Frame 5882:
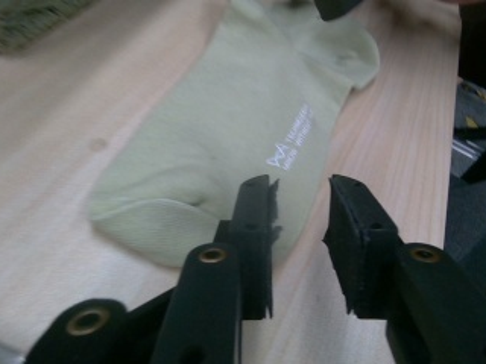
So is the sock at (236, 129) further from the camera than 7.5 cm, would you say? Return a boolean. true
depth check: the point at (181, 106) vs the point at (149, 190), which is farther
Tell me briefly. My answer is the point at (181, 106).
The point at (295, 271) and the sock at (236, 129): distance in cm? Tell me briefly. Just about 7 cm.
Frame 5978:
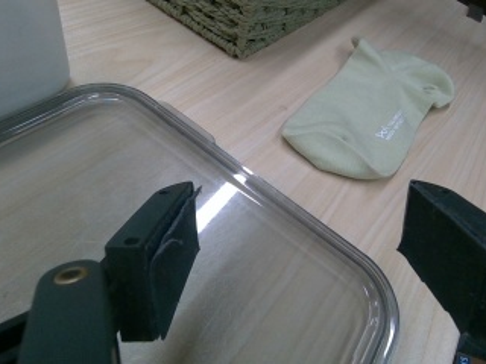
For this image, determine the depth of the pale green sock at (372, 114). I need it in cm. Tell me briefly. It's 24 cm away.
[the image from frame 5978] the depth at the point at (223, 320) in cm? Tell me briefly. That's 14 cm.
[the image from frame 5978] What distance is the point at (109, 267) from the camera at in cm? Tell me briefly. 7 cm.
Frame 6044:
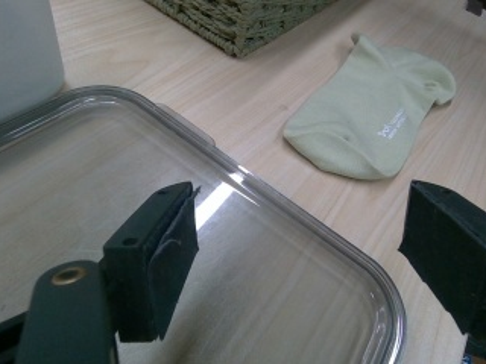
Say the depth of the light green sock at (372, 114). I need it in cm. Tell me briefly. The depth is 23 cm.
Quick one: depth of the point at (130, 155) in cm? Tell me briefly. The depth is 17 cm.
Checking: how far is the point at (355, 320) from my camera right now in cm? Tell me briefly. The depth is 14 cm.
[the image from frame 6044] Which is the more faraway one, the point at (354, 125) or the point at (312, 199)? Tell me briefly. That's the point at (354, 125).
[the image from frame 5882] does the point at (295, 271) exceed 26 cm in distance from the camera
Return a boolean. false
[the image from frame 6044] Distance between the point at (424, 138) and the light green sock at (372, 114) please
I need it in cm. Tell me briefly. My estimate is 4 cm.
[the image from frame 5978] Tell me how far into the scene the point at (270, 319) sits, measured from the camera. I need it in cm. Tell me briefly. Roughly 14 cm from the viewpoint.
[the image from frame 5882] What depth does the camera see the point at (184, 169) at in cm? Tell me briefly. Looks like 13 cm.
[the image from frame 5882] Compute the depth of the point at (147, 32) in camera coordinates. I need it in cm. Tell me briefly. Its depth is about 16 cm.
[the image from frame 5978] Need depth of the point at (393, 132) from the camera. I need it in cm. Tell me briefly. The depth is 23 cm.
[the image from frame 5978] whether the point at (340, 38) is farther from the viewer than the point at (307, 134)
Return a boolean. true
